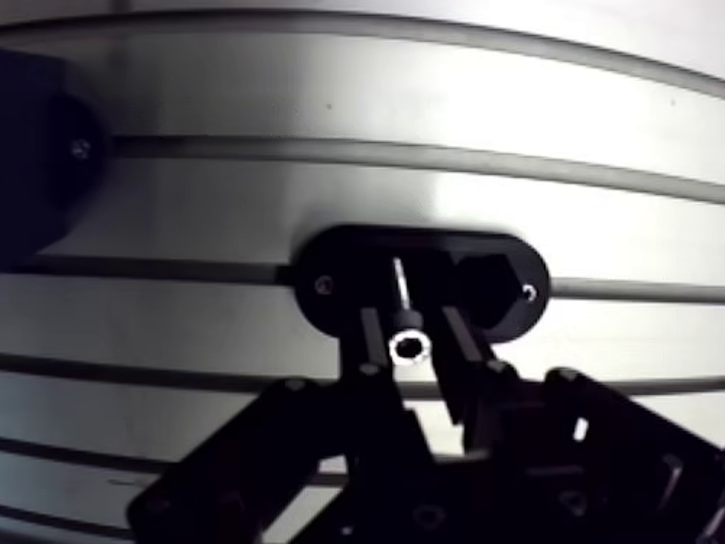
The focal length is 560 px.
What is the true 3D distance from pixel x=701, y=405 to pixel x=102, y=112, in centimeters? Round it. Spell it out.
Thirty-three centimetres.

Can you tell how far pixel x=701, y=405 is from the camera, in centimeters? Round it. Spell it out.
Twenty-six centimetres.

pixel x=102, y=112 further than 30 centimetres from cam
No.

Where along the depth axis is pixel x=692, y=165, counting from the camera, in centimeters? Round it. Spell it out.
Twenty-two centimetres.

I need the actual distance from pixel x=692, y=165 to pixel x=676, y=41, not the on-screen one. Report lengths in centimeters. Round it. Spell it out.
Six centimetres.

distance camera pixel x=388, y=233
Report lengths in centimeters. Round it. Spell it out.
Twenty-two centimetres.

